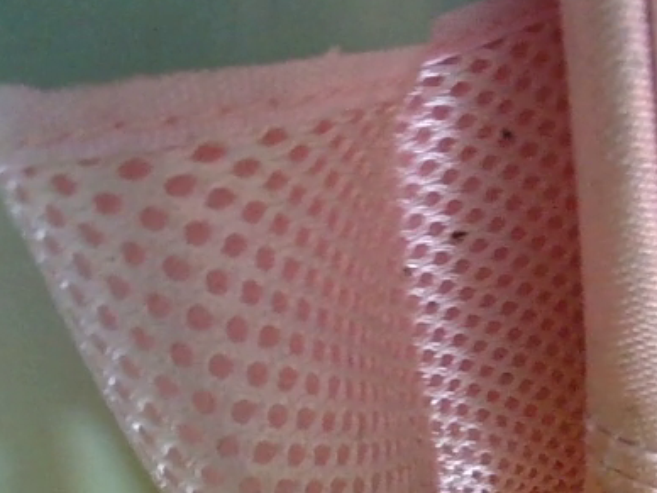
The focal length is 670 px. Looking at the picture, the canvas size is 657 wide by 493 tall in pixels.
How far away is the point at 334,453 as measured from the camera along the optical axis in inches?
3.01

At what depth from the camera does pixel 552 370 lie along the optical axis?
10.8 centimetres

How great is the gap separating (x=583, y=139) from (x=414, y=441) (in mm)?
45

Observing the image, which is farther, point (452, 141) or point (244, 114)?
point (452, 141)

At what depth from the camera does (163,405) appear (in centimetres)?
7.0

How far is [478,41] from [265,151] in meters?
0.038

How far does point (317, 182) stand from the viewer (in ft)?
0.248

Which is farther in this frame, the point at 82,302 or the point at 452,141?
the point at 452,141

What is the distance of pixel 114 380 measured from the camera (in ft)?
0.228

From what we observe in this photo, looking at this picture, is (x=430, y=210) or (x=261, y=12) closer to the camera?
(x=261, y=12)

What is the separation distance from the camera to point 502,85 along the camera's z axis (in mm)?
93

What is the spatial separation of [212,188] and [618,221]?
0.163 feet

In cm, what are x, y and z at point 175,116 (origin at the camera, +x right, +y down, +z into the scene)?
(-1.5, -1.3, 6.5)

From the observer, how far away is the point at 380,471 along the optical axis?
0.268ft

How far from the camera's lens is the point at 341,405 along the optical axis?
0.255 feet

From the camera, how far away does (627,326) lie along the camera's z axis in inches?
3.38

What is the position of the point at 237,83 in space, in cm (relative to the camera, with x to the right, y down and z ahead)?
(-0.9, -1.6, 6.8)

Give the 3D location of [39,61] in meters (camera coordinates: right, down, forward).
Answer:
(-0.026, -0.017, 0.062)

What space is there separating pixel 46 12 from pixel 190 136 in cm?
1.6

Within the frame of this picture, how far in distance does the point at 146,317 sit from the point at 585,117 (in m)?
0.057
